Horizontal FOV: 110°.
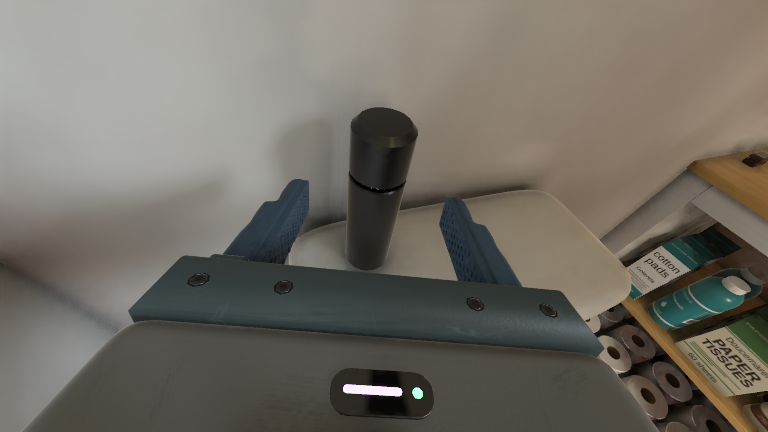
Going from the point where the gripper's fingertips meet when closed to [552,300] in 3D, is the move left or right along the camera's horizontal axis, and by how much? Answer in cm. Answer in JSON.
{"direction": "right", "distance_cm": 5.3}

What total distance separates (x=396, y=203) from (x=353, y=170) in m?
0.040

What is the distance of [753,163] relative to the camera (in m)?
0.532

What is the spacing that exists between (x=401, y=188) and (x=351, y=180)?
0.034 metres

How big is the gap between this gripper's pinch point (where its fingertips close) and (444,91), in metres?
0.127

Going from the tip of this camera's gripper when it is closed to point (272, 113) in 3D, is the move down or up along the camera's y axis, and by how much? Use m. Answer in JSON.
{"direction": "up", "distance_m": 0.065}

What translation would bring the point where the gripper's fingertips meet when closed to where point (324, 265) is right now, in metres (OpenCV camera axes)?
(-0.050, 0.053, 0.085)

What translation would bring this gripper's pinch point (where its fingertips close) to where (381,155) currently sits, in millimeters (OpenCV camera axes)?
(3, -26, -11)

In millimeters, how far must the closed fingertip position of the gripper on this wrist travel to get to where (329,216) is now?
144

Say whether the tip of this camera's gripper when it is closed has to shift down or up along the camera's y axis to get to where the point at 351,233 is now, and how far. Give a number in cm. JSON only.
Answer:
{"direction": "down", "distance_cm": 2.2}

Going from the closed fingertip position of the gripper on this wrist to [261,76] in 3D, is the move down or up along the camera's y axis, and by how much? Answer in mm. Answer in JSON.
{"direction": "up", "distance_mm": 82}

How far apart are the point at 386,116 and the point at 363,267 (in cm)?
13.7

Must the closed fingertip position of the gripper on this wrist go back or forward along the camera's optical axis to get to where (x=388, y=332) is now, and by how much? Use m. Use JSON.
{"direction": "back", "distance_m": 0.102}

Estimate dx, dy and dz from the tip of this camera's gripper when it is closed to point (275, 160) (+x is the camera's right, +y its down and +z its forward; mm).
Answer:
(-85, -38, 59)

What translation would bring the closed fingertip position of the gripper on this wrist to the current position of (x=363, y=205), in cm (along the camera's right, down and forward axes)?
(-1.0, 0.1, 2.3)

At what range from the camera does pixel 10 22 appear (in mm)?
124

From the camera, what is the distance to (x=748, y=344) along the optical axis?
55.1cm

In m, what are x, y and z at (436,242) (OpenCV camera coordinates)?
(0.055, 0.028, 0.283)

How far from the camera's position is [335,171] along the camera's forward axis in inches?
9.91

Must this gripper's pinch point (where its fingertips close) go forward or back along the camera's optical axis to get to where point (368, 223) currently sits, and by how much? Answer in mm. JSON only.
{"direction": "forward", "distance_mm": 35}
